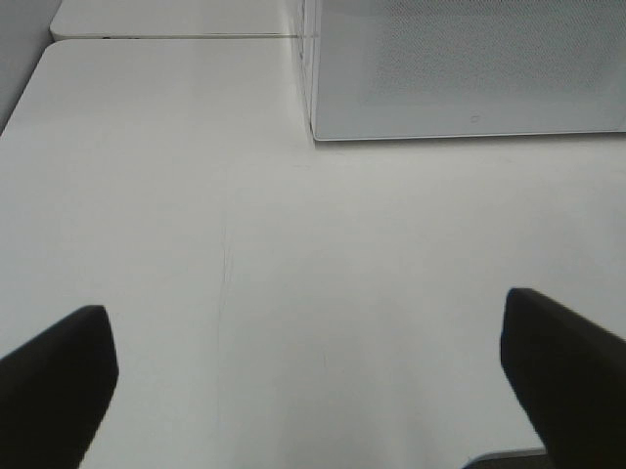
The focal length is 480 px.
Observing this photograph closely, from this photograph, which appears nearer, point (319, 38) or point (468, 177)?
point (319, 38)

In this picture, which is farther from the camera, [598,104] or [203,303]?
[598,104]

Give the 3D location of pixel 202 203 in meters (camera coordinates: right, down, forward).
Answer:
(-0.109, -0.010, 0.487)

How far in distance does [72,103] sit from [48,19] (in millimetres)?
211

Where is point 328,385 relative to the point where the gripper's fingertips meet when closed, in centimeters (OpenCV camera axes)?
(1.3, 9.8, 24.4)

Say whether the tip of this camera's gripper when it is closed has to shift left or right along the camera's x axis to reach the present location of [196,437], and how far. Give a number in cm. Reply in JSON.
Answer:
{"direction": "left", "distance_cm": 8.0}

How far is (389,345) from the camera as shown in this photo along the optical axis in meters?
0.388

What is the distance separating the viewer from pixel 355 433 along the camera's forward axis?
342 mm

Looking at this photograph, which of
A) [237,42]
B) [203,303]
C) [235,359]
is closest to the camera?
[235,359]

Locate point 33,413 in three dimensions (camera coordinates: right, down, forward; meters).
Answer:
(-0.050, 0.036, 0.088)

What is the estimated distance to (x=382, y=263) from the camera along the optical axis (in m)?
0.442

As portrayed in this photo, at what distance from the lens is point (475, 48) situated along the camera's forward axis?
472 millimetres

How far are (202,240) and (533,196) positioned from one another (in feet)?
1.105

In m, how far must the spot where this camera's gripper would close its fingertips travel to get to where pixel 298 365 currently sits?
0.268

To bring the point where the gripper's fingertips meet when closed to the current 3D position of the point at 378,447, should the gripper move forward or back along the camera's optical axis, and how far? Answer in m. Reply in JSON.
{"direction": "forward", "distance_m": 0.216}

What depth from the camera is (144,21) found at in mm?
737

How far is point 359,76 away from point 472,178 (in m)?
0.163

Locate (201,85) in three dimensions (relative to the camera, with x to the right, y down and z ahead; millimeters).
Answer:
(-143, -166, 628)

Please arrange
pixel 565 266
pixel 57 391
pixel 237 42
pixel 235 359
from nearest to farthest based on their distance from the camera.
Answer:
pixel 57 391 < pixel 235 359 < pixel 565 266 < pixel 237 42

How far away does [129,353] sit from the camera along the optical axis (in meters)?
0.379

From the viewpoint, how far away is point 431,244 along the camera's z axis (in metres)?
0.457

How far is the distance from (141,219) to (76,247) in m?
0.061

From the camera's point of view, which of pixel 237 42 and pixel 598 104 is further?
pixel 237 42

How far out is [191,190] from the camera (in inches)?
19.67

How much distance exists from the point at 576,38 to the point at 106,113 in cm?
51.8

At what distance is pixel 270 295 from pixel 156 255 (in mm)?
115

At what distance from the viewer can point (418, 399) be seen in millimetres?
359
